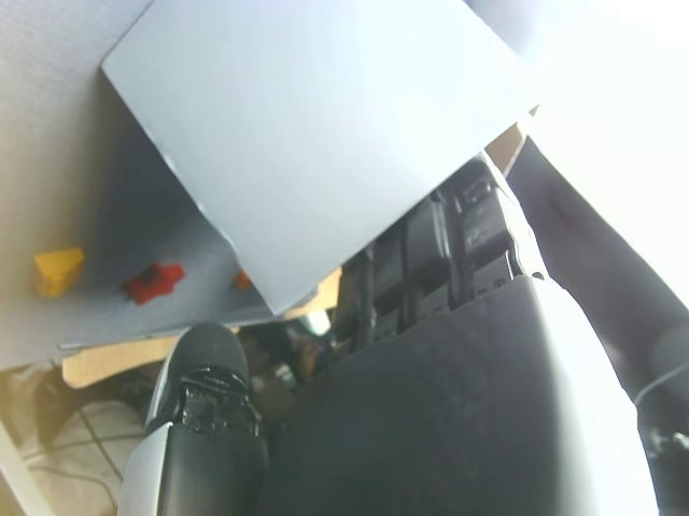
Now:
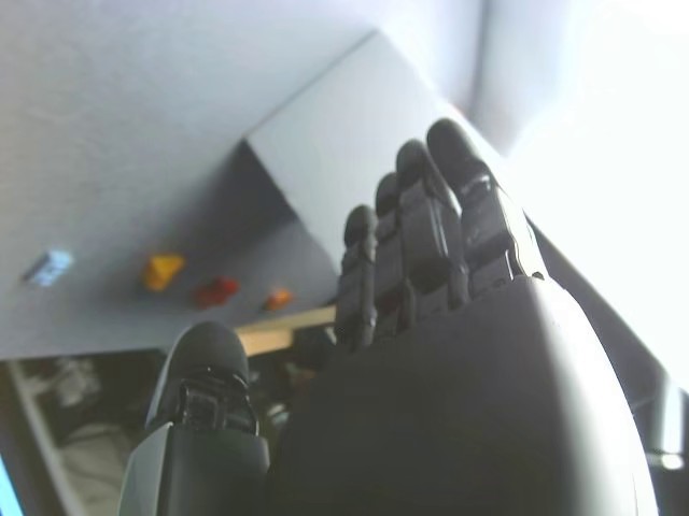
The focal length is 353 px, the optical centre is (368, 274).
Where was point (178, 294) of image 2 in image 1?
[101, 290]
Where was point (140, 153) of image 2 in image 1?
out of view
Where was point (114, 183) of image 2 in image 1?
out of view
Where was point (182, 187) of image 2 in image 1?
[29, 157]
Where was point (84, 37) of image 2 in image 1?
out of view
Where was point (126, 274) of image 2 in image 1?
[5, 280]
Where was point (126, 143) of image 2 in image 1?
out of view
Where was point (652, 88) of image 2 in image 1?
out of view
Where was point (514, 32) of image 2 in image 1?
out of view
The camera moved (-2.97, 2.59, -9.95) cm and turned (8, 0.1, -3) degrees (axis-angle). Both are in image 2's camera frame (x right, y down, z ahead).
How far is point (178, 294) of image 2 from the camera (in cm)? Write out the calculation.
Match in image 1: (101, 290)
Lens distortion: small
Corrected for the turn = (101, 290) rotated by (-8, -0.1, 3) degrees = (95, 326)
Shift in x = 95 - 178 = -83 px
Pixels from centre = 95 - 368 = -273 px
Depth = (focal length · move right - pixels from centre · move ahead) / shift = (353 · (-2.97) - (-273) · (-9.95)) / (-83) = (-1048.41 - 2716.35) / (-83) = -3764.76 / (-83) = 45.4 cm
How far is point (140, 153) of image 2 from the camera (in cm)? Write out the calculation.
Match in image 1: out of view, so can't triangulate
Depth ≈ 25.0 cm
